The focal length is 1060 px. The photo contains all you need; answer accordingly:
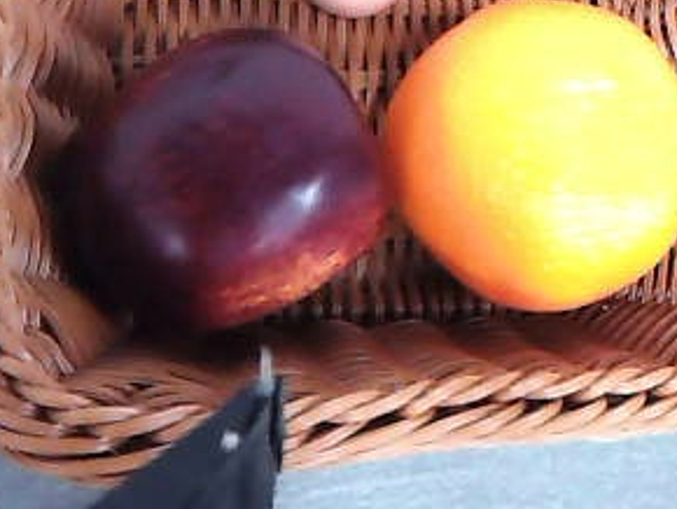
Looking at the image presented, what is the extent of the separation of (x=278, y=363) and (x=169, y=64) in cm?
6.8

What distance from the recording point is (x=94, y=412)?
0.201m

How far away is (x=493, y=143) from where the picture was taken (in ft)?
0.763

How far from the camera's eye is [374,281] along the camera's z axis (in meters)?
0.278

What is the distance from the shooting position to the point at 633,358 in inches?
10.00

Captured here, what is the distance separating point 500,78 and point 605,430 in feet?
0.267

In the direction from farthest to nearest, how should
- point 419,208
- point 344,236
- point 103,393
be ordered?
point 419,208 > point 344,236 > point 103,393

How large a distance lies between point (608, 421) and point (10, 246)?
0.125 meters

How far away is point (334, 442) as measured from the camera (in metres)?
0.213

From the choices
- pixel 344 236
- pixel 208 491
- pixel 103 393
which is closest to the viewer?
pixel 208 491

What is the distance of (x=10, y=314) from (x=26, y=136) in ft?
0.126

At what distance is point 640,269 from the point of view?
246 mm

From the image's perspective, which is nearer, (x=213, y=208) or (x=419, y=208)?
(x=213, y=208)

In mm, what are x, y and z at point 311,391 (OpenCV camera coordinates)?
(-5, 27, 215)

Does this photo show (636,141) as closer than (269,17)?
Yes

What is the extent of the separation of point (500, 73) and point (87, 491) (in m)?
0.136

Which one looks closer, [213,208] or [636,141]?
[213,208]

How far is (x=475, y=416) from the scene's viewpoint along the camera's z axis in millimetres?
220

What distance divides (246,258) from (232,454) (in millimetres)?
109

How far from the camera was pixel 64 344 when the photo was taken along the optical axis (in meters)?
0.217

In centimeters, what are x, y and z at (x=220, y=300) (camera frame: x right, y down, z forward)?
(-2.3, 0.9, 22.2)

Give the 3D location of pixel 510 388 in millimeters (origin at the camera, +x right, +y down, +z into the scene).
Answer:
(36, 28, 222)

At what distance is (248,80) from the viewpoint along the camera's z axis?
219 millimetres
